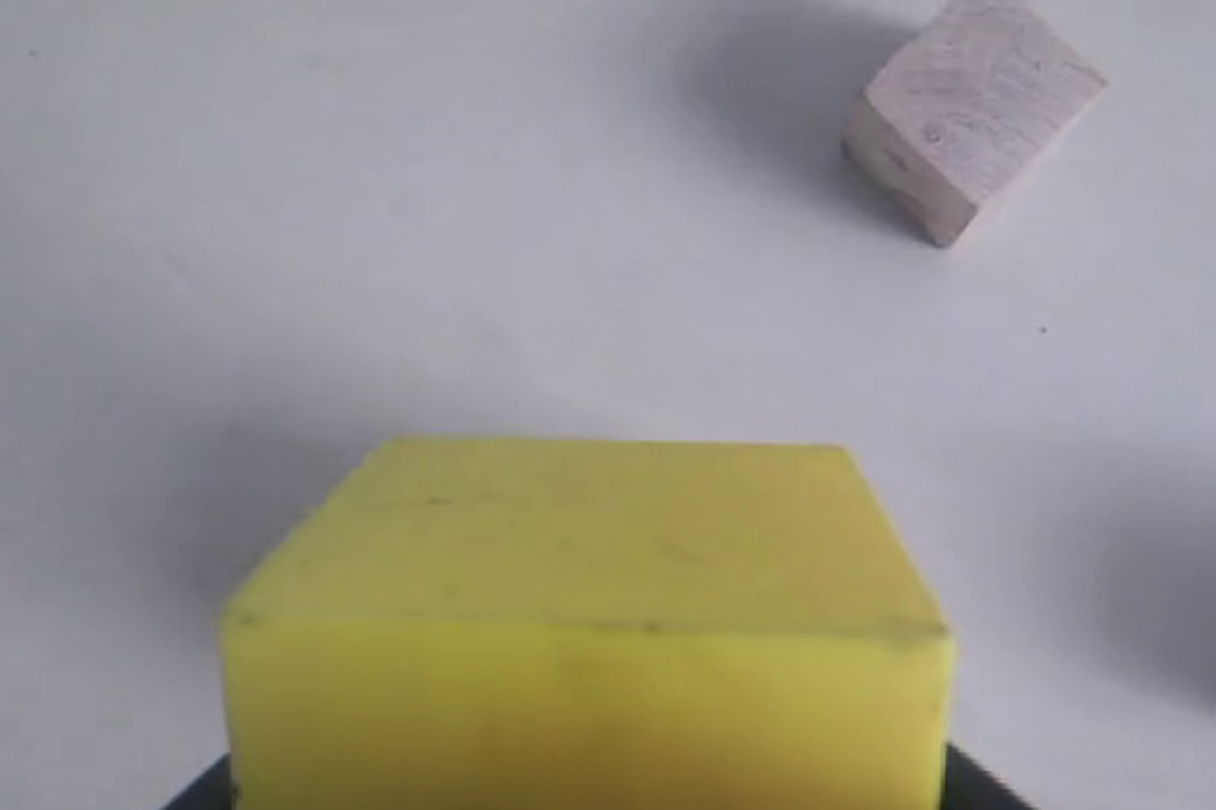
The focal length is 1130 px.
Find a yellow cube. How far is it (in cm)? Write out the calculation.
Location: (586, 712)
Opposite edges: (235, 770), (941, 770)
Size in the image = 941 - 235 = 706 px
Physical size ~ 5.4 cm
Depth = focal length * physical size / size in the image = 1130 * 5.4 / 706 = 8.6 cm
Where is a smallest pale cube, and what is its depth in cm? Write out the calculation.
Location: (983, 90)
Opposite edges: (905, 46), (1025, 166)
Size in the image = sqrt((1025 - 905)**2 + (166 - 46)**2) = 170 px
Physical size ~ 3.8 cm
Depth = focal length * physical size / size in the image = 1130 * 3.8 / 170 = 25.3 cm
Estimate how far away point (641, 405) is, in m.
0.305
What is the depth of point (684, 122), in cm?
30.4
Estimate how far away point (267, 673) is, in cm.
8.5
